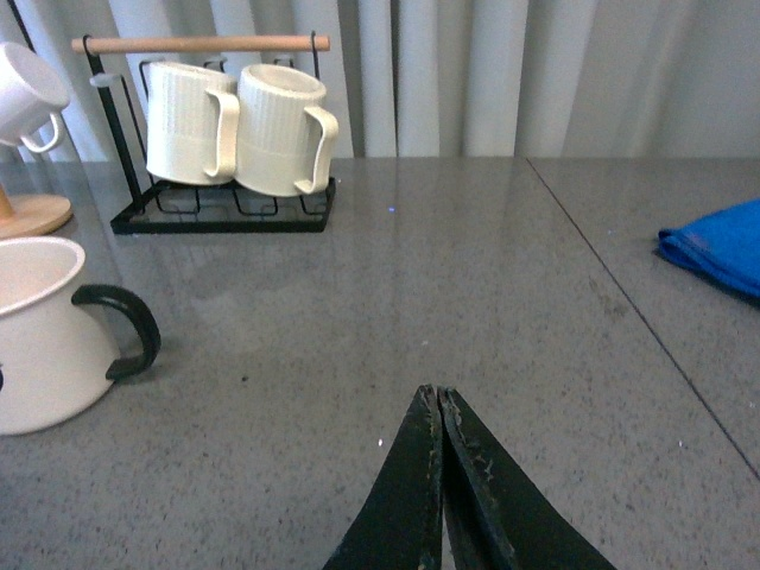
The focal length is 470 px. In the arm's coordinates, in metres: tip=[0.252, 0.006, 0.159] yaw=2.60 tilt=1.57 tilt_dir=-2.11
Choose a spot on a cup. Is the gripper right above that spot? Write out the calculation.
Cup: at (62, 361)
Spot straight below the gripper: below the picture
Gap right in the picture ≈ -0.191 m
Gap up in the picture ≈ 0.130 m
Picture right, in the arm's axes = (cos(yaw), sin(yaw)) = (cos(2.60), sin(2.60)) = (-0.857, 0.516)
Picture up, in the arm's axes = (-sin(yaw), cos(yaw)) = (-0.516, -0.857)
Move = gap right × picture right + gap up × picture up = -0.191 × (-0.857, 0.516) + 0.130 × (-0.516, -0.857) = (0.097, -0.210) m
New position = tip + move = (0.252, 0.006) + (0.097, -0.210) = (0.349, -0.204) m
Length of the move = √(0.097² + (-0.210)²) = 0.231 m
Lined up (within 0.02 m)? 0.231 ≥ 0.02, so no
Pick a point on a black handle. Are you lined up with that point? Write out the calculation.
Black handle: at (109, 296)
Spot straight below the gripper: below the picture
Gap right in the picture ≈ -0.164 m
Gap up in the picture ≈ 0.151 m
Picture right, in the arm's axes = (cos(yaw), sin(yaw)) = (cos(2.60), sin(2.60)) = (-0.857, 0.516)
Picture up, in the arm's axes = (-sin(yaw), cos(yaw)) = (-0.516, -0.857)
Move = gap right × picture right + gap up × picture up = -0.164 × (-0.857, 0.516) + 0.151 × (-0.516, -0.857) = (0.063, -0.214) m
New position = tip + move = (0.252, 0.006) + (0.063, -0.214) = (0.315, -0.208) m
Length of the move = √(0.063² + (-0.214)²) = 0.223 m
Lined up (within 0.02 m)? 0.223 ≥ 0.02, so no
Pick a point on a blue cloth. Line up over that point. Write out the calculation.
Blue cloth: at (719, 246)
Spot straight below the gripper: below the picture
Gap right in the picture ≈ 0.289 m
Gap up in the picture ≈ 0.308 m
Picture right, in the arm's axes = (cos(yaw), sin(yaw)) = (cos(2.60), sin(2.60)) = (-0.857, 0.516)
Picture up, in the arm's axes = (-sin(yaw), cos(yaw)) = (-0.516, -0.857)
Move = gap right × picture right + gap up × picture up = 0.289 × (-0.857, 0.516) + 0.308 × (-0.516, -0.857) = (-0.407, -0.115) m
New position = tip + move = (0.252, 0.006) + (-0.407, -0.115) = (-0.155, -0.109) m
Length of the move = √((-0.407)² + (-0.115)²) = 0.423 m
Lined up before moving (within 0.02 m)? 0.423 ≥ 0.02, so no
